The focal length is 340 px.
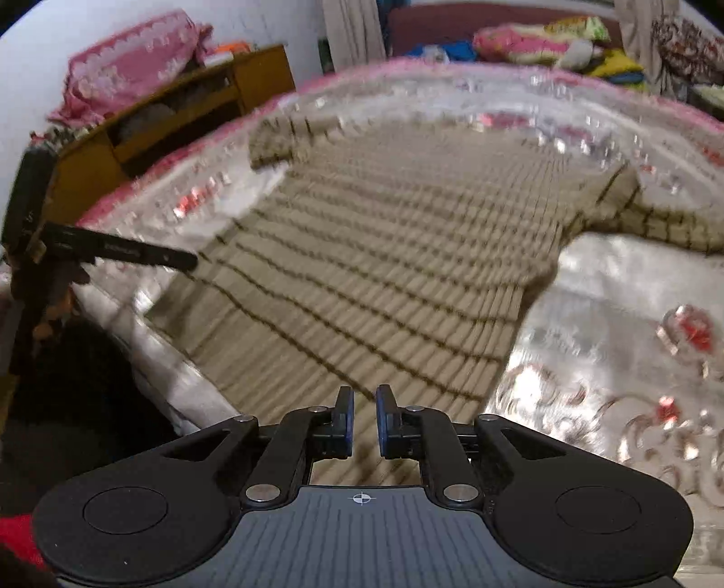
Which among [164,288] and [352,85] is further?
[352,85]

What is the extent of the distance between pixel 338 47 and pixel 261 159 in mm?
2149

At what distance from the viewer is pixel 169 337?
0.950 ft

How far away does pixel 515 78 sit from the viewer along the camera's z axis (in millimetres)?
703

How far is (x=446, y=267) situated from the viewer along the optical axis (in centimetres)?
26.3

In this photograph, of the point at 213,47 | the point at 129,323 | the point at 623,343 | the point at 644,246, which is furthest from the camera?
the point at 213,47

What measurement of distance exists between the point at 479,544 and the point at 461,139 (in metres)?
0.488

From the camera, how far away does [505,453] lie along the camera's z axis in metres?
0.065

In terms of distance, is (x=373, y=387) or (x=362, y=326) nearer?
(x=373, y=387)

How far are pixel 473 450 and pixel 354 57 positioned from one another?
101.49 inches

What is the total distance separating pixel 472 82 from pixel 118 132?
48.09 inches

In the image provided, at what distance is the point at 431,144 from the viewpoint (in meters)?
0.420

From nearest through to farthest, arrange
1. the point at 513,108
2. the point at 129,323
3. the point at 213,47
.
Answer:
the point at 129,323 → the point at 513,108 → the point at 213,47

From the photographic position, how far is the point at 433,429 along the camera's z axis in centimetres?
8.4

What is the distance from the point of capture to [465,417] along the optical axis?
0.620 feet

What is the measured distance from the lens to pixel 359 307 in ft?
0.842

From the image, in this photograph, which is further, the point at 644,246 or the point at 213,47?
the point at 213,47

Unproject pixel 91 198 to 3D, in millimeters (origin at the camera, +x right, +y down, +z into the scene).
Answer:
(-997, -418, 888)

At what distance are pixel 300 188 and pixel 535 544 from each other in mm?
415

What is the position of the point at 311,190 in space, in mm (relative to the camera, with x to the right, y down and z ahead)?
(-61, -147, 384)

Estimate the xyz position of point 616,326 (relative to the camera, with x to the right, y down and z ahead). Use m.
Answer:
(0.189, 0.011, 0.201)

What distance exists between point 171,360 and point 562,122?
0.690m

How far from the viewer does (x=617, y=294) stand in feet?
0.714
